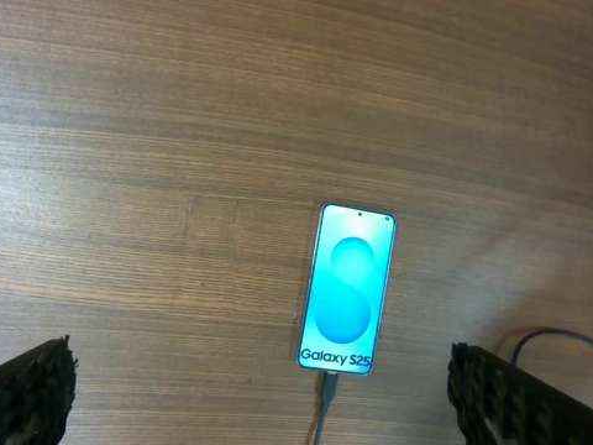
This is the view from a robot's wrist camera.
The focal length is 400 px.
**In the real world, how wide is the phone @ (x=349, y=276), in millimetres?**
69

